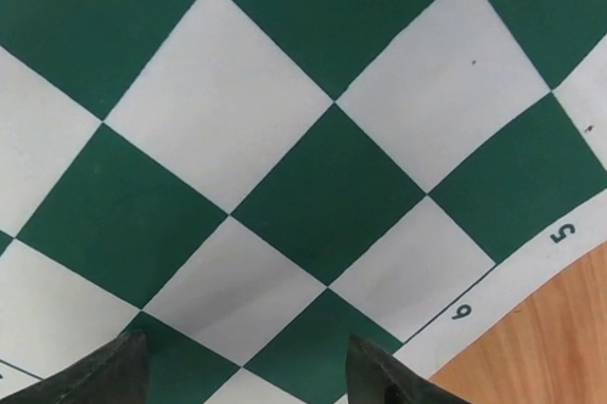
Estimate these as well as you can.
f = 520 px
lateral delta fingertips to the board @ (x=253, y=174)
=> Right: 0.3 cm.
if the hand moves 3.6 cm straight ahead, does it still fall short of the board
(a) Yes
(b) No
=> (b) No
